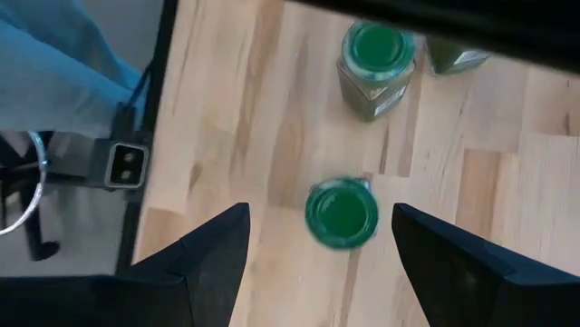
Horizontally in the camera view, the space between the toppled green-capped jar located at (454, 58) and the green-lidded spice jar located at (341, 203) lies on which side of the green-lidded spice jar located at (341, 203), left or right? Right
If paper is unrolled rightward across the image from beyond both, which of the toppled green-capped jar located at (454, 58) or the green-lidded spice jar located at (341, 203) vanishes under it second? The toppled green-capped jar
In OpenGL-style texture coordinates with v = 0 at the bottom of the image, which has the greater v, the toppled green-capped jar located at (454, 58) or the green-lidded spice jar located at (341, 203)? The toppled green-capped jar
